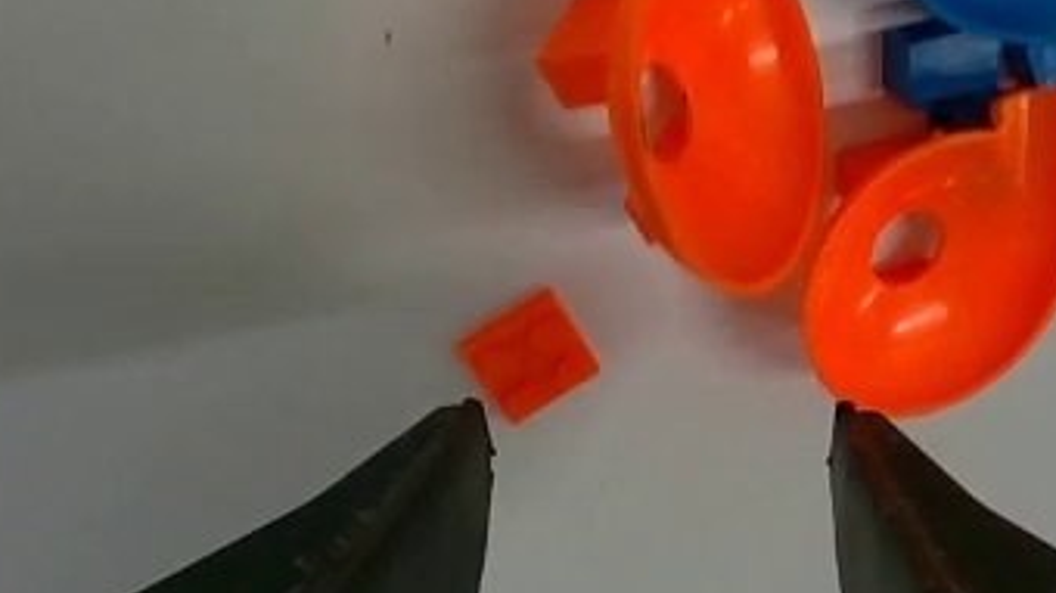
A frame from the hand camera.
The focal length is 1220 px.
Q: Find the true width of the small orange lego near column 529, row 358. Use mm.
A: Just about 16 millimetres.
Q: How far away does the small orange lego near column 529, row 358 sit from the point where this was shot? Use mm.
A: I'd estimate 176 millimetres.
